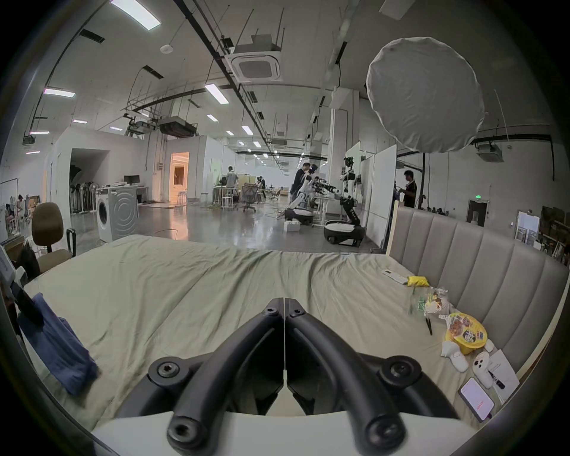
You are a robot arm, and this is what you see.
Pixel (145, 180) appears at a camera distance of 553.4 cm.
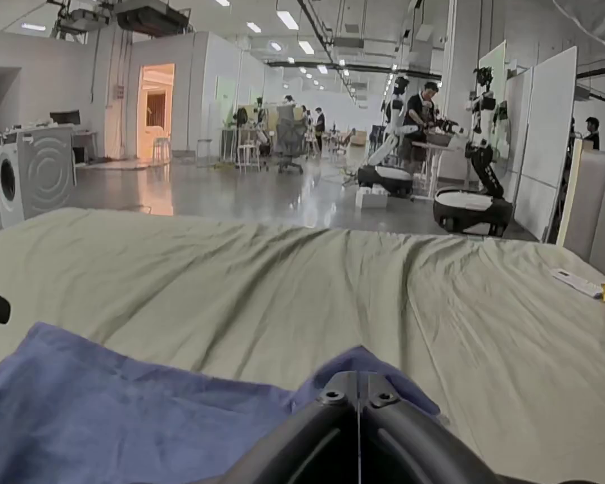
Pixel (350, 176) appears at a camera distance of 506.6 cm.
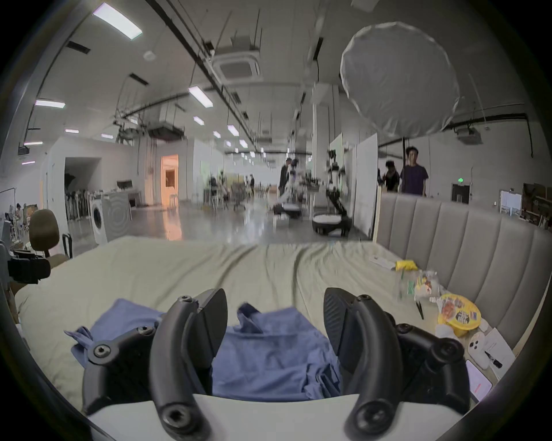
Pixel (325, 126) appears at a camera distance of 537.9 cm.
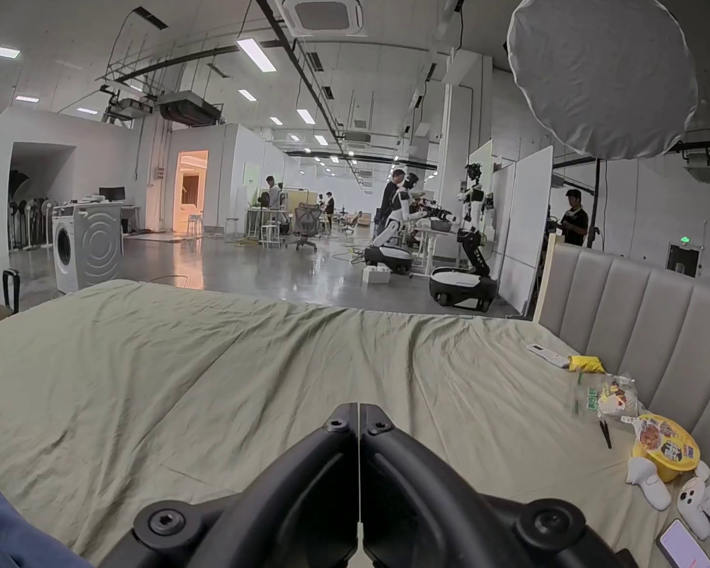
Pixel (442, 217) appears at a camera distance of 264.7 cm.
